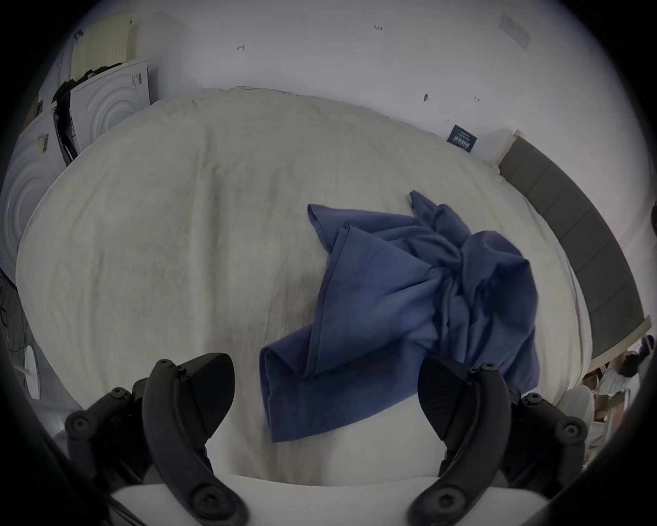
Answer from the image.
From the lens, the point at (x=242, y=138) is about 0.280 m away.
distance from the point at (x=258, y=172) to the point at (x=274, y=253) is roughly 0.133 m
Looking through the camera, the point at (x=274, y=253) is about 0.174 m away.
